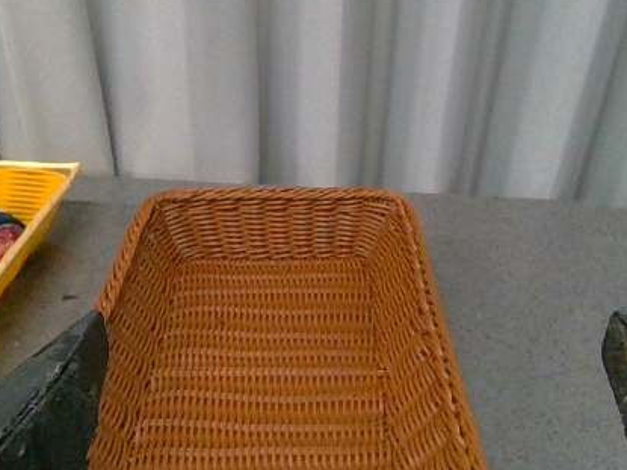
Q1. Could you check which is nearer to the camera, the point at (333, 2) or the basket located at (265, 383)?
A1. the basket located at (265, 383)

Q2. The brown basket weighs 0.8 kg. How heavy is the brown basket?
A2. The brown basket weighs 0.8 kg.

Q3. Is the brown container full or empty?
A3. It looks empty

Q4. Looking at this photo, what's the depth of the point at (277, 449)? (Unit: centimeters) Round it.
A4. 39 cm

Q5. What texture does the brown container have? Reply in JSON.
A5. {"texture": "woven"}

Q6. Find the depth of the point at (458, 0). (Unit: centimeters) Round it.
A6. 58 cm

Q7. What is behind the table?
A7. A pale grey curtain hangs behind the table.

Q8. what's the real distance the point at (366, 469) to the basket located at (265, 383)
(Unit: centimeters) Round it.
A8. 10 cm

